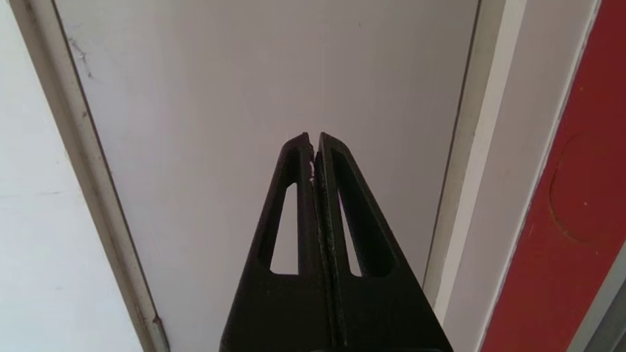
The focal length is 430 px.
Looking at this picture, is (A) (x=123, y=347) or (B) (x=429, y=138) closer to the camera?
(B) (x=429, y=138)

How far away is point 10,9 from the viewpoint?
0.439 metres

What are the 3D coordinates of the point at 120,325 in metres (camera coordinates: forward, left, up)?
(0.749, 0.347, -0.270)

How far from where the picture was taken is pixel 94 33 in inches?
19.40

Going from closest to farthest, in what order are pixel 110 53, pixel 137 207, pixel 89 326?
pixel 110 53 → pixel 137 207 → pixel 89 326

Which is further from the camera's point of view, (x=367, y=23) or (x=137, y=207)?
(x=137, y=207)

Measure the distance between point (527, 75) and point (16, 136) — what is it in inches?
25.98

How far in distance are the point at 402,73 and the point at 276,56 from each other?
0.170 meters

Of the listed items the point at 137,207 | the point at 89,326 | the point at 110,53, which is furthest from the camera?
the point at 89,326

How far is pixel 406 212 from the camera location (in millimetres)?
723

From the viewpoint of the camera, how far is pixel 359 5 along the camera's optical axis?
52.3 cm

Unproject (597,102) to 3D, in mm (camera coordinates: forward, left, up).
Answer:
(530, -331, 87)

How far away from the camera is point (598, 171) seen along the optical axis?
1.766 ft

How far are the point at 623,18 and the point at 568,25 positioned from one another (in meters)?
0.056

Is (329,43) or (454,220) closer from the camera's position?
(329,43)

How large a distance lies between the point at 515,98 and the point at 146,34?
47.7cm

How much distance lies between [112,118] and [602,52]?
1.981 feet

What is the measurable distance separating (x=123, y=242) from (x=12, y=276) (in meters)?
0.186

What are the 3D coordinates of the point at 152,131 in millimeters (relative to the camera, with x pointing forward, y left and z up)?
(575, 222, 62)

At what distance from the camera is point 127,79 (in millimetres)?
531

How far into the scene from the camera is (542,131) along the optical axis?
61.2 cm

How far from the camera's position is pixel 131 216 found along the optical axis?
650 mm

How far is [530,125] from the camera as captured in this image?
60.5cm
